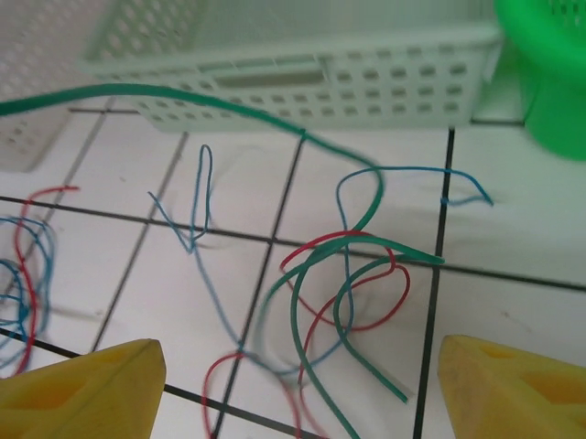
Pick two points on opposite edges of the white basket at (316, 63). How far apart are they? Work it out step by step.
True span ~ 23.3 cm
Opposite edges: (81, 64), (486, 64)
Span in pixels = 486 - 81 = 405 px
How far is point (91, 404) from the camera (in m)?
0.064
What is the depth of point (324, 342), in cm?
19.7
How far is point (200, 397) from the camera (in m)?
0.202
